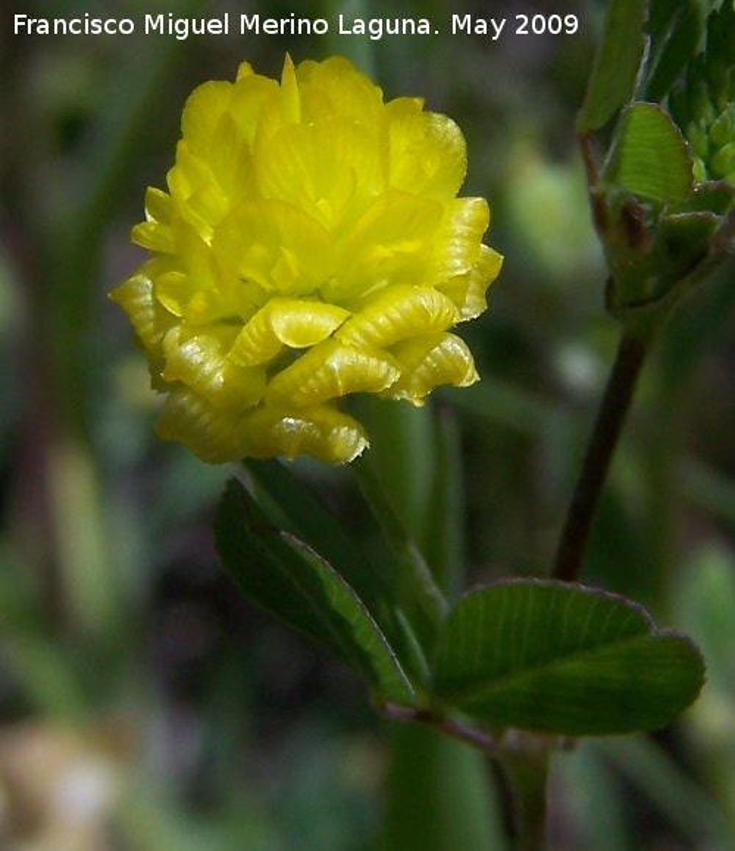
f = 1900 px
Estimate the distance between the camera and the green plant stalk at (x=601, y=453). (Unit: m) Answer in JSON. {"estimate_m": 0.071}
depth from camera for the clover flower at (x=305, y=263)
(Unit: m) Answer in JSON. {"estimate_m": 0.067}
Estimate the camera's range to the yellow petal at (x=331, y=375). (Unit: m) Answer in JSON. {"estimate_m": 0.063}
quick q: the green leaflet at (x=563, y=662) under 0.11 m from the cam? Answer in JSON. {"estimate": true}
How far back from the lens is the surface at (x=647, y=665) (m)? Answer in JSON. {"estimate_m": 0.066}
